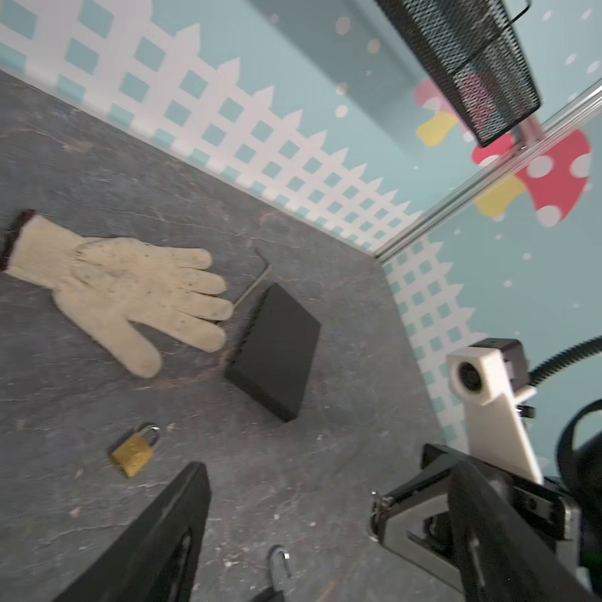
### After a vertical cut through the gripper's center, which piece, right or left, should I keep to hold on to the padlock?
left

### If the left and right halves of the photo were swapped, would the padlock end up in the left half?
no

